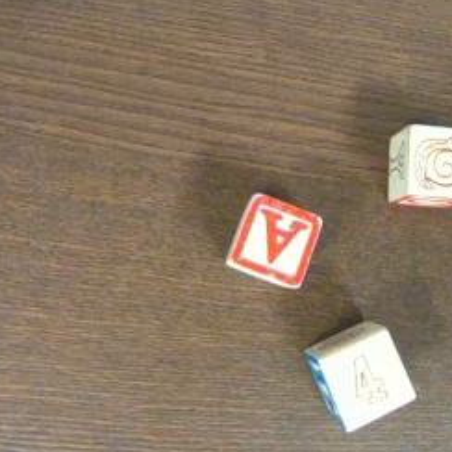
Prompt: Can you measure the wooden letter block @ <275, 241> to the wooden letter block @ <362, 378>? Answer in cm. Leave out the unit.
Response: 6.3

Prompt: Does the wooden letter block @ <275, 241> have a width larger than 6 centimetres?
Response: No.

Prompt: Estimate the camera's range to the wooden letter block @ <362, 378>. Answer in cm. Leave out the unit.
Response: 23.4

